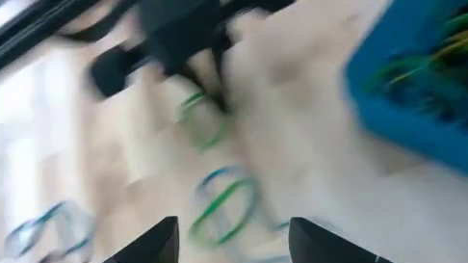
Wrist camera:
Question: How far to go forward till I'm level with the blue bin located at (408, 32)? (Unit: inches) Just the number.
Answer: 7.1

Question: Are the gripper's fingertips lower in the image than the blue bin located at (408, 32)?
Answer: yes

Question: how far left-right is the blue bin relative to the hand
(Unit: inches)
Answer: 6.1 to the right

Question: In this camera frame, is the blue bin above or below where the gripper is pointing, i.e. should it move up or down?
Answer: up

